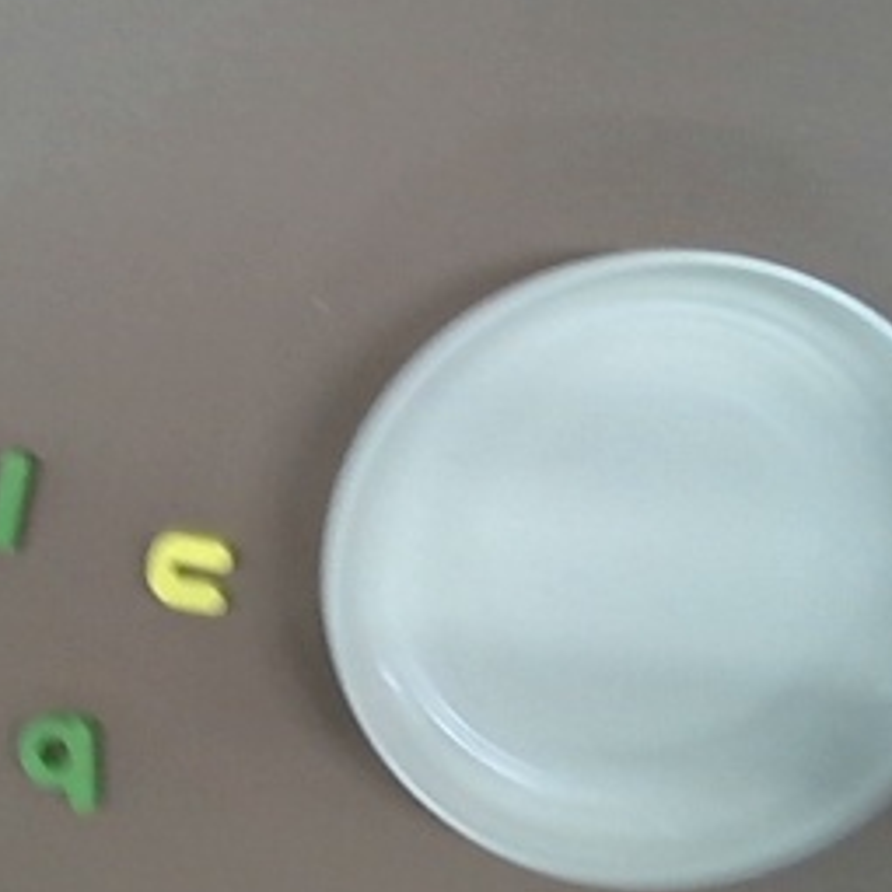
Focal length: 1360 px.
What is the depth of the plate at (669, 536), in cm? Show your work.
True size ≈ 20.0 cm
Opposite edges: (662, 253), (662, 886)
Size in pixels = 886 - 253 = 633 px
Distance from the camera = focal length · true size / size in pixels = 1360 · 20.0 / 633 = 43.0 cm
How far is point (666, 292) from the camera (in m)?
0.39
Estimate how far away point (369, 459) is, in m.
0.40
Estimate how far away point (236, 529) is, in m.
0.43
